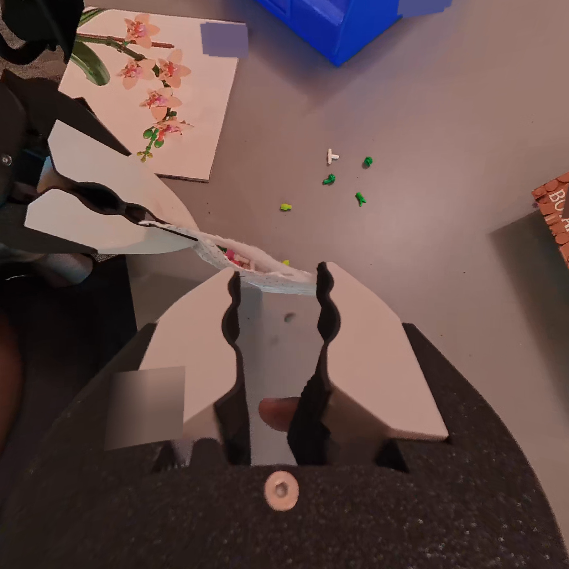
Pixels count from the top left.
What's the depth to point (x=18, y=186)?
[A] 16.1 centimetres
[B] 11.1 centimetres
A
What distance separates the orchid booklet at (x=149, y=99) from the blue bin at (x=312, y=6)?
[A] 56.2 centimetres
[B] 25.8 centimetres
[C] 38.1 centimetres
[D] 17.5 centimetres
D
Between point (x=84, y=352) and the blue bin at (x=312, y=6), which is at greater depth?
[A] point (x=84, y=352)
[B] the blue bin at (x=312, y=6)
A
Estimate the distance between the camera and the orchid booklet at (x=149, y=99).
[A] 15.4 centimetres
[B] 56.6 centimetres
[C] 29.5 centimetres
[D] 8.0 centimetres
C
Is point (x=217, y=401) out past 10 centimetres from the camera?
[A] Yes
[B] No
B
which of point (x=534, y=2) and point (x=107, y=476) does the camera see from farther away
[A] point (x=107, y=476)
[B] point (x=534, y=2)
B
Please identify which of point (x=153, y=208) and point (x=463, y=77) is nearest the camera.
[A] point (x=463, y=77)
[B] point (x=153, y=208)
B
